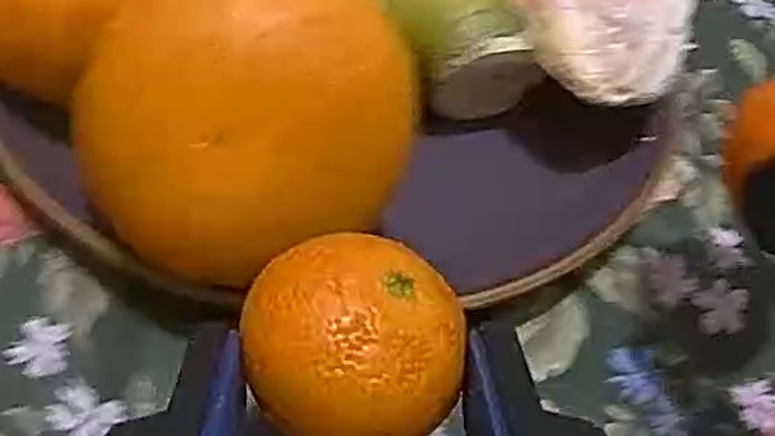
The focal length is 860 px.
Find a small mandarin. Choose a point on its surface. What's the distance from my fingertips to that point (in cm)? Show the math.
Where the fingertips would meet: at (358, 356), depth ≈ 13.1 cm
Small mandarin: at (355, 346), depth ≈ 11.0 cm
Forward = object depth - fingertip depth = 11.0 - 13.1 = -2.1 cm
Right of the fingertips ≈ 0.0 cm
Down from the fingertips ≈ -0.7 cm
Straight-line distance = √(forward² + right² + down²) = √((-2.1)² + 0.0² + (-0.7)²) = 2.2 cm
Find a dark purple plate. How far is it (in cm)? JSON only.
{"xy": [555, 188], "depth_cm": 20.8}
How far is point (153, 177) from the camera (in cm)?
14.5
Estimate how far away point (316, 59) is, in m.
0.146
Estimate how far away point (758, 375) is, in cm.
18.7
